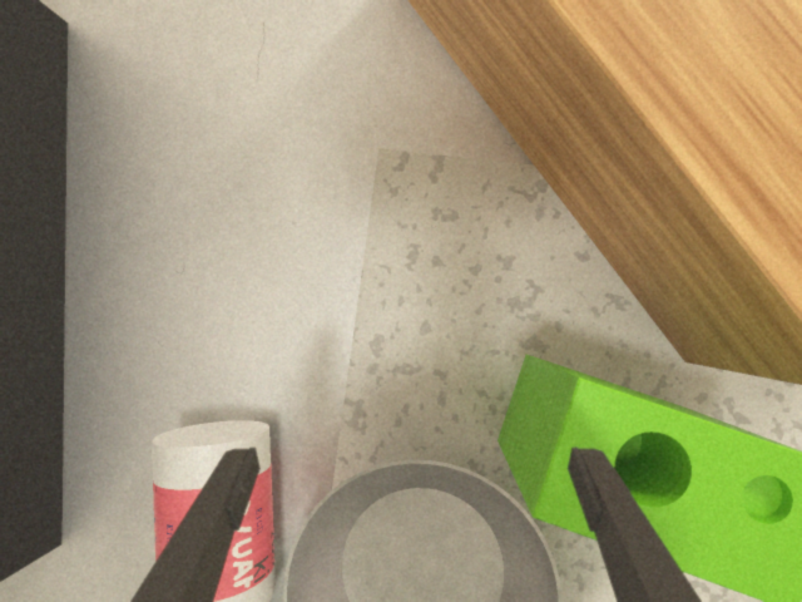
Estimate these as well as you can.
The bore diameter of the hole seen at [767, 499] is 1.2 cm.
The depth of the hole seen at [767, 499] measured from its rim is 0.4 cm.
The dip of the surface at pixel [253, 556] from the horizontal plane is 62 degrees.
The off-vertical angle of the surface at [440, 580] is 90 degrees.
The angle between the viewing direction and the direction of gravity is 5 degrees.
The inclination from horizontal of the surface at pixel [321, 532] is 52 degrees.
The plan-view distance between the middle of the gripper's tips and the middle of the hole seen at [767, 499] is 9.0 cm.
